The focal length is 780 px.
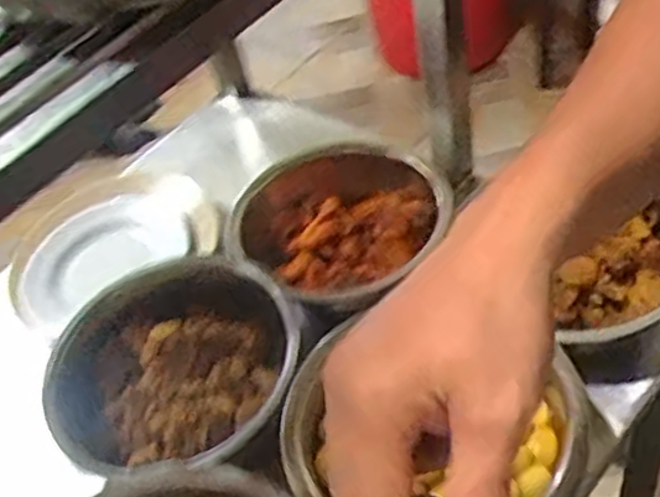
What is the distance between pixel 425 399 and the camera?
0.269 meters

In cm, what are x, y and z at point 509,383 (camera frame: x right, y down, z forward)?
(6.2, 4.7, 27.0)

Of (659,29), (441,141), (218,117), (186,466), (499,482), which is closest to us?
(499,482)

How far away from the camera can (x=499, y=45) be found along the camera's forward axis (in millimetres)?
1886

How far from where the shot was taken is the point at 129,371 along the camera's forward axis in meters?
0.685

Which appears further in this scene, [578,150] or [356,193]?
[356,193]

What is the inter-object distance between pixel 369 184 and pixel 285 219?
107mm

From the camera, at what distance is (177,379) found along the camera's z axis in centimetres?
63.2

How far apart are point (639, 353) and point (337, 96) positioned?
5.772 ft

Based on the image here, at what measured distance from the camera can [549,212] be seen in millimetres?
302

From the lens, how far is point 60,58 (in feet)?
1.561

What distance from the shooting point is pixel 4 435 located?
1.048m

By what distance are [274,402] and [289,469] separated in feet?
0.216

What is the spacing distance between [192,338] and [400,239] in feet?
0.654

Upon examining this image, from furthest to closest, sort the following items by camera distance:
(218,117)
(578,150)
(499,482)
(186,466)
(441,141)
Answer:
1. (218,117)
2. (441,141)
3. (186,466)
4. (578,150)
5. (499,482)

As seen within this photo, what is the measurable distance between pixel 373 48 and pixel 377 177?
1.639 m

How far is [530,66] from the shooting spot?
6.424ft

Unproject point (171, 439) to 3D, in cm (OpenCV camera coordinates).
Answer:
(-12.0, 14.4, 58.2)

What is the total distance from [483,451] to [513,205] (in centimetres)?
9.8

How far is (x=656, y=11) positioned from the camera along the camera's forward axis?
378 millimetres

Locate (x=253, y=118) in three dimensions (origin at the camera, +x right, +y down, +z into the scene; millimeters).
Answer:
(-97, -165, 992)

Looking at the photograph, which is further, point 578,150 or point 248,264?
point 248,264

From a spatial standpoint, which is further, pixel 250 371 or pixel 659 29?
pixel 250 371
